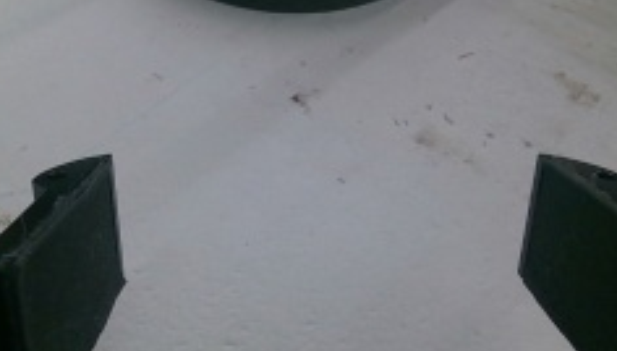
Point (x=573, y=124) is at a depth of 0.231m.
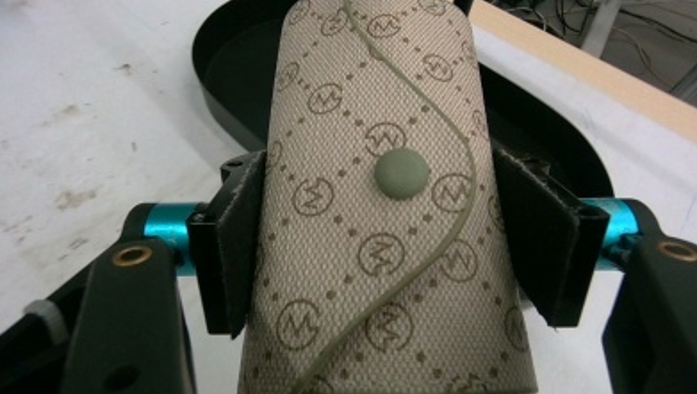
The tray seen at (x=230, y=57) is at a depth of 0.298m.
